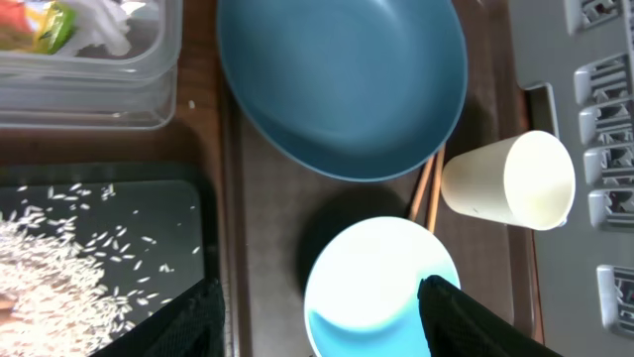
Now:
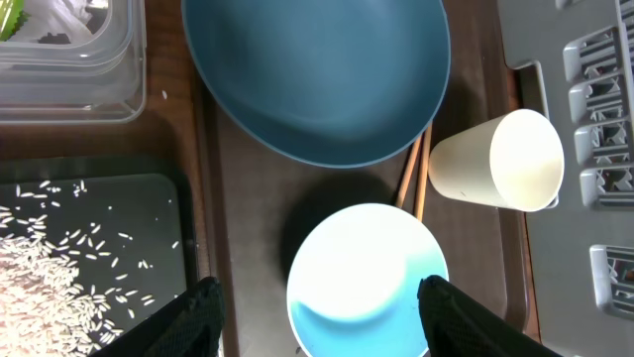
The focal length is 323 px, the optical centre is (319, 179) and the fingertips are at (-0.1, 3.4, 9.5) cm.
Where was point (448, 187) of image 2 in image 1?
[460, 203]
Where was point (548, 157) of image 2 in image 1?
[559, 178]
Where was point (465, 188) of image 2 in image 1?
[477, 205]
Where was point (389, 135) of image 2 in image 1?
[405, 151]
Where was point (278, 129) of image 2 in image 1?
[300, 141]
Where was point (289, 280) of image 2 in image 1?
[308, 289]
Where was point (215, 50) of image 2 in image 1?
[243, 63]
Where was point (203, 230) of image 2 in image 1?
[224, 237]
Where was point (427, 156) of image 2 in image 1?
[440, 172]
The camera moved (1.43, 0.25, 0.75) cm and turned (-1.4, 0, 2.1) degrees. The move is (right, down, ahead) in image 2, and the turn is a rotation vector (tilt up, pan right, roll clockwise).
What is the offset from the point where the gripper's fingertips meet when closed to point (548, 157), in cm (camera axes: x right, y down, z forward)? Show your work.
Same point in image 1: (559, 178)
Lens distortion: small
Corrected for the turn = (559, 178) rotated by (1.4, 0, -2.1) degrees = (559, 161)
Parallax in x = 559 - 548 = 11 px
Pixels from centre = 559 - 319 = 240 px
Depth = (focal length * move right - pixels from centre * move ahead) / parallax = (323 * 1.43 - 240 * 0.75) / 11 = (461.89 - 180) / 11 = 281.89 / 11 = 25.6 cm
Right of the camera: about 18.4 cm
Down from the camera: about -1.8 cm
From the fingertips = (right, down, depth) - fingertips = (18.4, -1.8, 25.6) - (-0.1, 3.4, 9.5) = (18.5, -5.2, 16.1) cm
Is that point where the fingertips would close? no
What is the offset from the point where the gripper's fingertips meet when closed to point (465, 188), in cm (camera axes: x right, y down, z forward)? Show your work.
Same point in image 1: (477, 205)
Lens distortion: small, but there's too little parallax to triangulate reliably
Estimated depth: about 25.6 cm
Right of the camera = (x - centre x) * depth / focal length = (465 - 319) * 25.6 / 323 = 11.6 cm
Down from the camera = (y - centre y) * depth / focal length = (188 - 179) * 25.6 / 323 = 0.7 cm
From the fingertips = (right, down, depth) - fingertips = (11.6, 0.7, 25.6) - (-0.1, 3.4, 9.5) = (11.7, -2.7, 16.1) cm
Is that point where the fingertips would close? no
